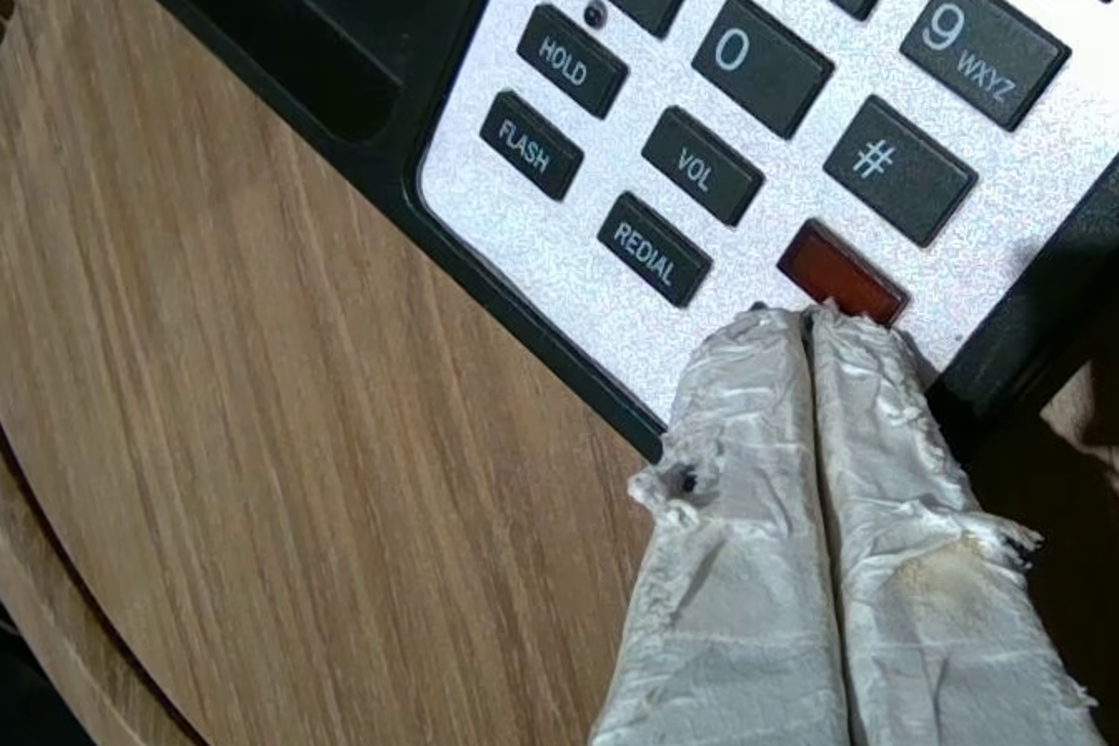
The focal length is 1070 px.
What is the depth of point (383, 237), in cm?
18.0
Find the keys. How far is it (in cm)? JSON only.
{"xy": [790, 57], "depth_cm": 11.3}
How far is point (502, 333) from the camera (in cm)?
17.4
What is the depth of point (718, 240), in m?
0.124
